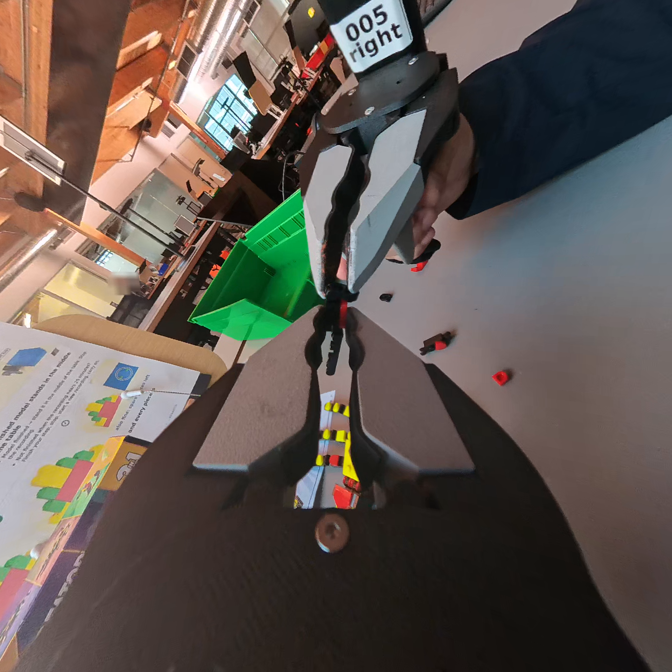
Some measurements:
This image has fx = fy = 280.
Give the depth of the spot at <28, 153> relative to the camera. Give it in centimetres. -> 171.9 centimetres
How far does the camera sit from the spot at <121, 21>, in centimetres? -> 307.0 centimetres
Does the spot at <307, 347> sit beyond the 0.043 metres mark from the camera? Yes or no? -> yes
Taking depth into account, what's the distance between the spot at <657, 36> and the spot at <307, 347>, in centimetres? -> 28.1 centimetres
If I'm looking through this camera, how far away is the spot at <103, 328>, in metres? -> 0.362 metres
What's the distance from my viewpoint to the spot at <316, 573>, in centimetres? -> 4.5 centimetres
